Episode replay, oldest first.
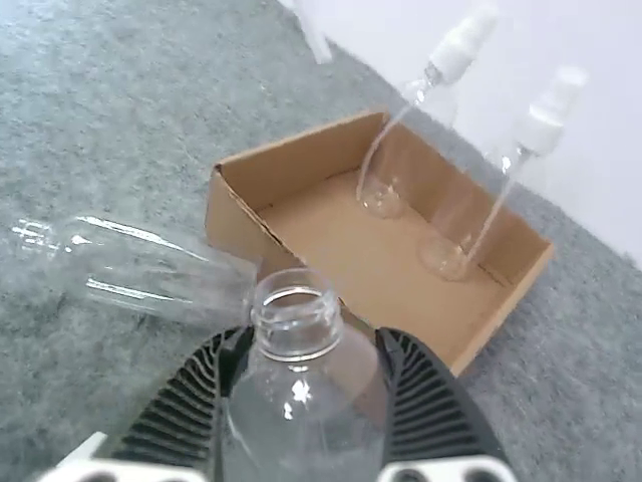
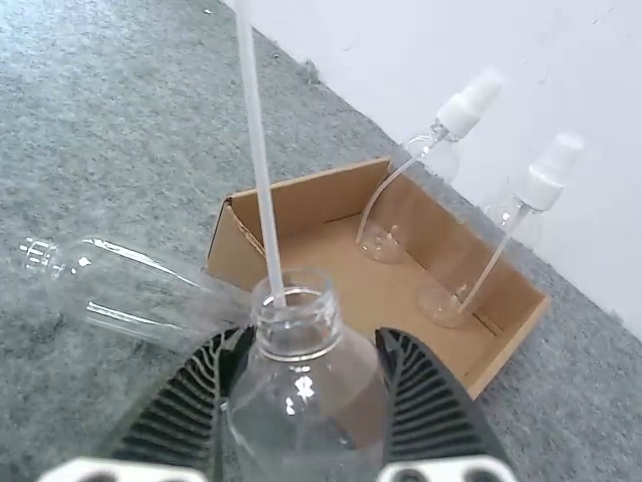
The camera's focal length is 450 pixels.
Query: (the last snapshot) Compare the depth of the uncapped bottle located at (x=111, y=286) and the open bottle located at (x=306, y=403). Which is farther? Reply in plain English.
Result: It would be the uncapped bottle.
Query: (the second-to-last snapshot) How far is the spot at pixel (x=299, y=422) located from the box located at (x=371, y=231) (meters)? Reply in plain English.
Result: About 0.217 m, straight-line.
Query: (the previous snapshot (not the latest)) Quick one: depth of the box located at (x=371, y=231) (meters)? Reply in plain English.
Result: It's about 0.318 m away.
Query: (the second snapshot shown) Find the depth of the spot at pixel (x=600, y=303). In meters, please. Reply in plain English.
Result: About 0.412 m.
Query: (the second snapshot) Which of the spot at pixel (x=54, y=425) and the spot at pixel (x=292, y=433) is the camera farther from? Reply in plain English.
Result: The spot at pixel (x=54, y=425) is further.
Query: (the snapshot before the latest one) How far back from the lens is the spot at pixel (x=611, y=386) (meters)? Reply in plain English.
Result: 0.295 m.
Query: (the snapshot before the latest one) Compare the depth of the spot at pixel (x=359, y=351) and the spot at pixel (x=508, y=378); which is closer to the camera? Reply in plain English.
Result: The spot at pixel (x=359, y=351) is nearer.
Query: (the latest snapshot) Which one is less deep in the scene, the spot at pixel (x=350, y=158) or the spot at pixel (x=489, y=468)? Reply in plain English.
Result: The spot at pixel (x=489, y=468) is nearer the lens.
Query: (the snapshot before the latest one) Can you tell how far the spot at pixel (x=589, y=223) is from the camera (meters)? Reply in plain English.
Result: 0.407 m from the camera.
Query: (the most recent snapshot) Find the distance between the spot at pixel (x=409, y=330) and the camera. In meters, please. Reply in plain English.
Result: I'd say 0.299 m.
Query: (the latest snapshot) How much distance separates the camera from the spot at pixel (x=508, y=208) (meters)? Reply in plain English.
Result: It's about 0.264 m away.
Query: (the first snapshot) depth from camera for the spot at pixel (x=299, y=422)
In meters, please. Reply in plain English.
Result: 0.110 m.
